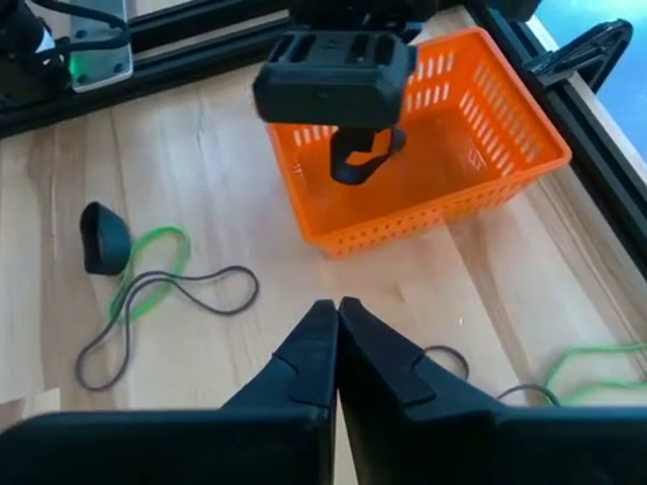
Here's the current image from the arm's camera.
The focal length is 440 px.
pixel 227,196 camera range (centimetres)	31.2
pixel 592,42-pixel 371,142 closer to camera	pixel 371,142
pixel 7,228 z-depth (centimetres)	31.3
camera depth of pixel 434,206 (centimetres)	23.6
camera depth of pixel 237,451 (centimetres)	3.4
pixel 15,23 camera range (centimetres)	29.1
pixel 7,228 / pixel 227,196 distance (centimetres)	16.9
